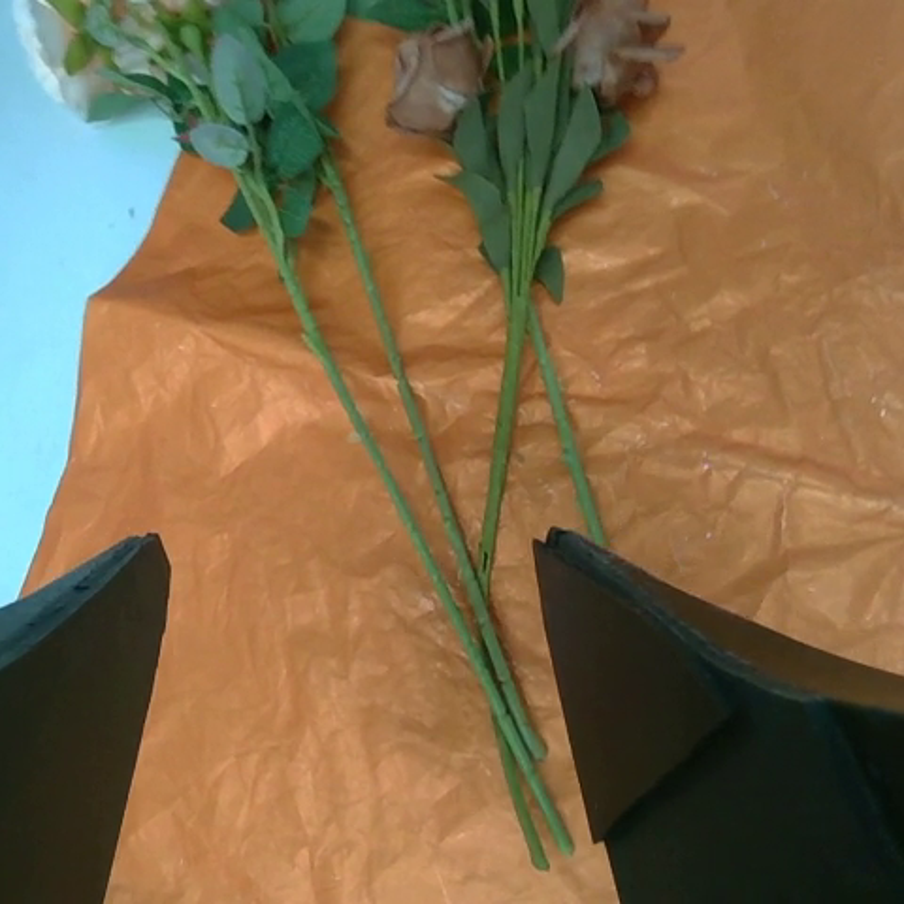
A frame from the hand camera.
<question>Checking alignment with the orange paper seen at (754, 328): does the arm go left or right?</question>
<answer>right</answer>
<question>How far off is the orange paper seen at (754, 328) from whoever took this picture?</question>
<answer>about 26.6 cm</answer>
